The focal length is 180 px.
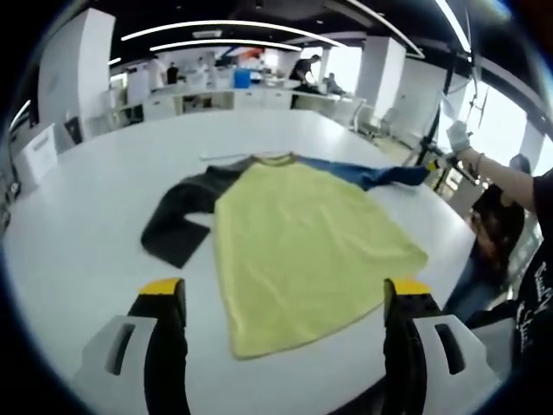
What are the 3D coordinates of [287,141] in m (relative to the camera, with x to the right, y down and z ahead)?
(0.014, -0.216, 0.616)

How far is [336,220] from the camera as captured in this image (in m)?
0.334

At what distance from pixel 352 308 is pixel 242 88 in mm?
2512

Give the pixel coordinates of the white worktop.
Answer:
(86,225)

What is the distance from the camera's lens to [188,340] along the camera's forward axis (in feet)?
0.478

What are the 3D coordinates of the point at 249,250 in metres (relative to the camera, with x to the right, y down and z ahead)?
(-0.050, 0.069, 0.261)

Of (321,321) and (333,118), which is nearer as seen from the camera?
(321,321)

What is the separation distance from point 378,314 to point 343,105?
272.8 cm

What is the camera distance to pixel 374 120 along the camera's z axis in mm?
3235

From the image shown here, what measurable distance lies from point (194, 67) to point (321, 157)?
6.204 m

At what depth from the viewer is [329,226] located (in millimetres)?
319

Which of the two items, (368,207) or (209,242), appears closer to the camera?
(209,242)

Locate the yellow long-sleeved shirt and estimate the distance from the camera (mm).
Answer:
(302, 251), 273 mm

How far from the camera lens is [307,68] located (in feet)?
8.661

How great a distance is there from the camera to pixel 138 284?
0.178 meters

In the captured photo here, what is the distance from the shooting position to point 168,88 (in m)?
1.959

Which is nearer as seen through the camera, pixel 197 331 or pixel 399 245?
pixel 197 331

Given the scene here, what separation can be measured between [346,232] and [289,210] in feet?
0.368

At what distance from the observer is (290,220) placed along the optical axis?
0.321m
